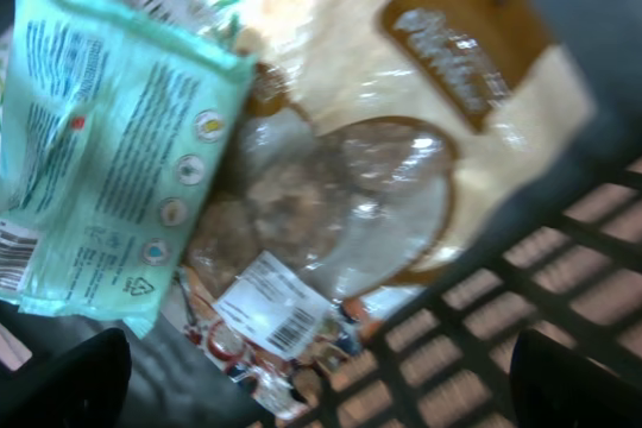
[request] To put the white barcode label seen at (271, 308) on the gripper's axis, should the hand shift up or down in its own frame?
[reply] down
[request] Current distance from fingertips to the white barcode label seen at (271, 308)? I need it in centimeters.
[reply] 8.9
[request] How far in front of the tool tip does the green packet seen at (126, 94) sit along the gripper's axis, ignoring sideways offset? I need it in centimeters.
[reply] 7.2
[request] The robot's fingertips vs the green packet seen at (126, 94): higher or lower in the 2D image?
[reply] lower
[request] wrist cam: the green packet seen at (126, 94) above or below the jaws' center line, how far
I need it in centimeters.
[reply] up: 5.0
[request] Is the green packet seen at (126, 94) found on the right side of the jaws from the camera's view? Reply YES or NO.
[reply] NO
